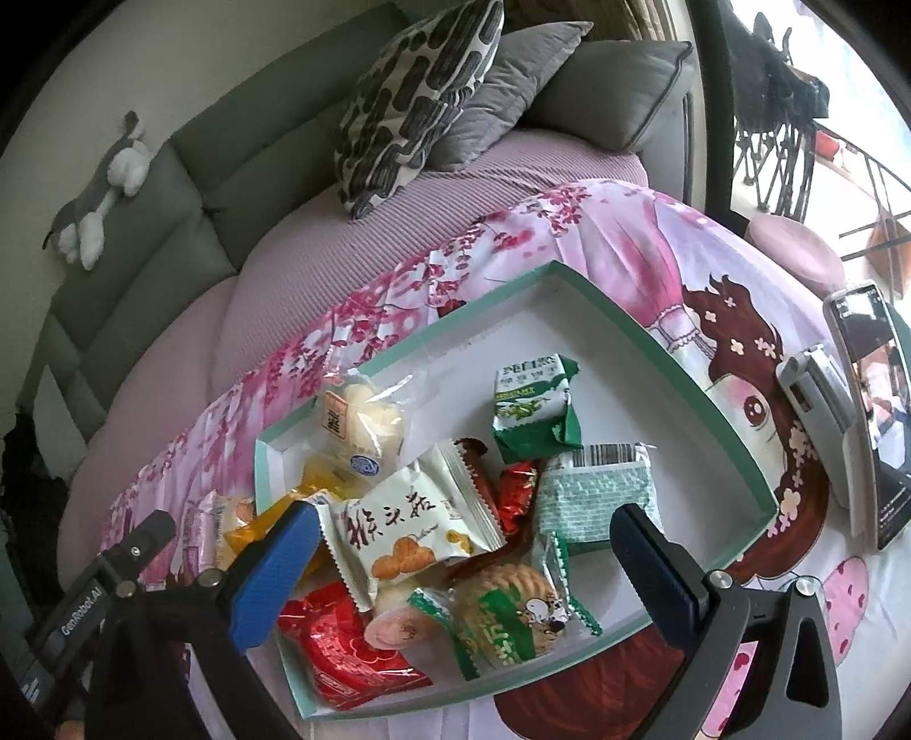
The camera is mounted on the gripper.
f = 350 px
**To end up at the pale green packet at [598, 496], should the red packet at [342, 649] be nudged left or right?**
Right.

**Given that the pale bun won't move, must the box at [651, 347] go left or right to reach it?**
Left.

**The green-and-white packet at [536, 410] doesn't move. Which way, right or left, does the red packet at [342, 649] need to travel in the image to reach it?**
Right.

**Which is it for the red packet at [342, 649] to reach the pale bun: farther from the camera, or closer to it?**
Farther.

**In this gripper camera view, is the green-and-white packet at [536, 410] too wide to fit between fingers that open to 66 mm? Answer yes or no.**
No.

